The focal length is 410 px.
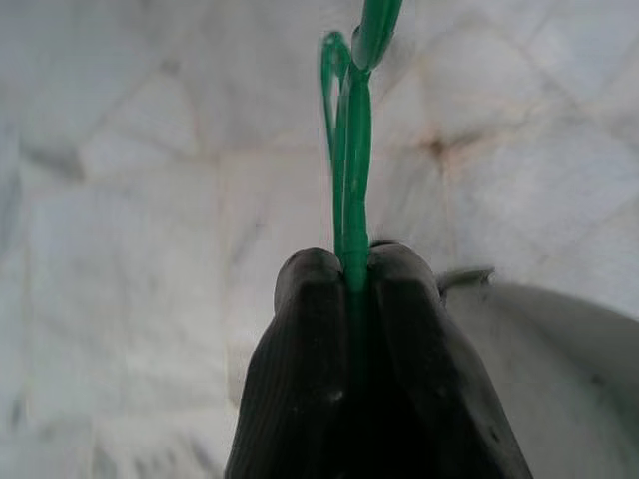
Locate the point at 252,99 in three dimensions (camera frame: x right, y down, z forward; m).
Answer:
(-0.119, -0.229, 0.662)

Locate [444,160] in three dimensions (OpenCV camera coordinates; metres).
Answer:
(0.191, -0.125, 0.646)

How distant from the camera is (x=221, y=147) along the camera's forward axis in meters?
0.660

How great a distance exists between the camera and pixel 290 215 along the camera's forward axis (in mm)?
650

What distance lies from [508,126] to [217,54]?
0.494 metres

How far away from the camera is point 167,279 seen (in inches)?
25.78

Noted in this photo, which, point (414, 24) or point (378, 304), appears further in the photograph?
point (414, 24)

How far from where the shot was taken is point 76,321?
0.657 metres

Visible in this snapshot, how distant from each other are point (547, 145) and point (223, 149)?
52.6 centimetres

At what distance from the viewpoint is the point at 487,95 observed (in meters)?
0.654

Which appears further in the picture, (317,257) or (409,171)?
(409,171)

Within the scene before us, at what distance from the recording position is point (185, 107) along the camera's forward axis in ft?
2.200

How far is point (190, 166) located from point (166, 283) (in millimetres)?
196

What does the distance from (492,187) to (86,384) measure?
2.392 ft

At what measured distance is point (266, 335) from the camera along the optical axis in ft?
0.231

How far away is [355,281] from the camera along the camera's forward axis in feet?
0.258

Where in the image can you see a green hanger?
[348,151]
